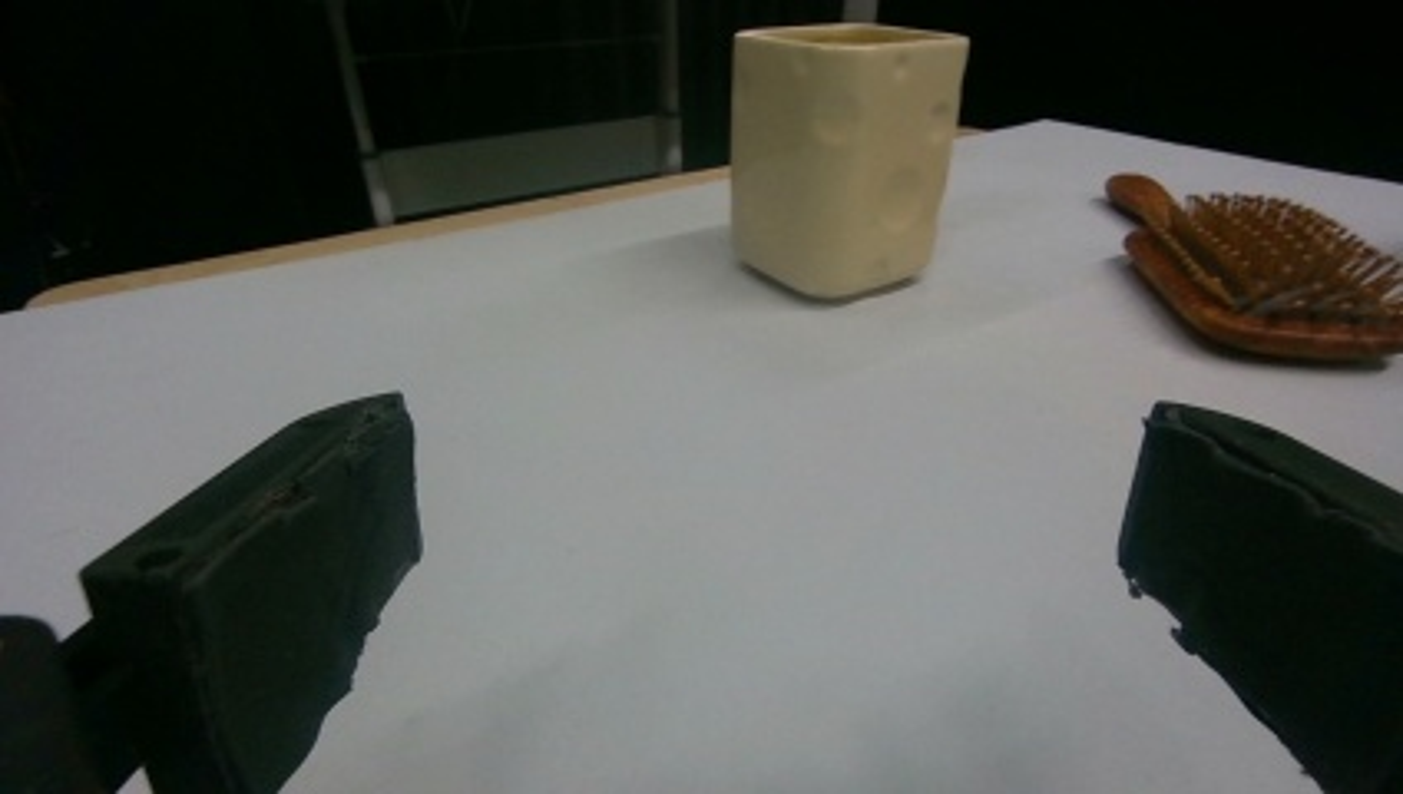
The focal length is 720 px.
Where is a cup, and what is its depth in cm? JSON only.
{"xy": [845, 90], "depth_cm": 28.5}
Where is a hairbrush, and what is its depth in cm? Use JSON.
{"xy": [1259, 269], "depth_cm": 30.2}
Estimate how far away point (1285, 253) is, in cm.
31.2
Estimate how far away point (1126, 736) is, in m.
0.154
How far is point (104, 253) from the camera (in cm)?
145.3
